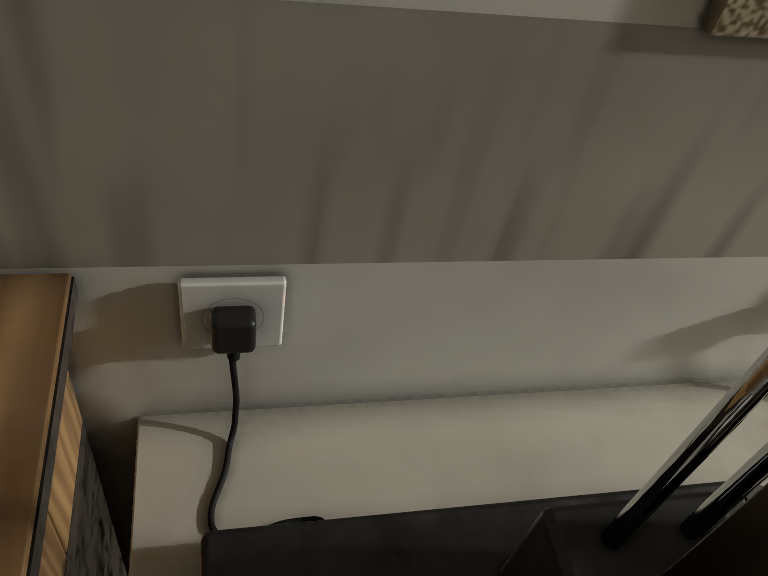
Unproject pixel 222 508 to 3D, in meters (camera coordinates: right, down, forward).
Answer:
(-0.146, 0.199, 0.652)

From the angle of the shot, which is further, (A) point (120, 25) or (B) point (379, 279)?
(B) point (379, 279)

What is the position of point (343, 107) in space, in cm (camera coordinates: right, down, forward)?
(-2.7, -11.9, 47.5)

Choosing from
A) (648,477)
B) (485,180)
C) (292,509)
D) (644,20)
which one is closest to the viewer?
(644,20)

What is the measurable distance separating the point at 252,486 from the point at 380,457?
12.7cm

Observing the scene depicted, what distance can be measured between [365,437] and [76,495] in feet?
0.890

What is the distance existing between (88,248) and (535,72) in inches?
13.44

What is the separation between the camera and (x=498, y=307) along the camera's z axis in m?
0.669

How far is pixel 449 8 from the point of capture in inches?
17.15

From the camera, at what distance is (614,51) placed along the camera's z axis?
1.569 feet

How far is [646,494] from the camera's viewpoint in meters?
0.429

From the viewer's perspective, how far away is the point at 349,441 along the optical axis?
0.718 m

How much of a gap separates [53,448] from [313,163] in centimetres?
25.5

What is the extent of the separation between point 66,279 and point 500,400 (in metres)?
0.454

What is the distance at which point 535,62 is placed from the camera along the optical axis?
474 mm

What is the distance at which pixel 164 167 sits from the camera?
0.487m

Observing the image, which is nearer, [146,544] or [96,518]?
[146,544]

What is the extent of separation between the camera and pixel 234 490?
0.665 m

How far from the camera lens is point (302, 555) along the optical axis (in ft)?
1.859

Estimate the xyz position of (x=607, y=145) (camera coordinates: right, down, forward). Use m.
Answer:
(0.167, -0.107, 0.540)

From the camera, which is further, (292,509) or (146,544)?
(292,509)

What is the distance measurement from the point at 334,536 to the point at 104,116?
360 mm

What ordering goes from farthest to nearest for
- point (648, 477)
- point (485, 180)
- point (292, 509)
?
point (648, 477), point (292, 509), point (485, 180)
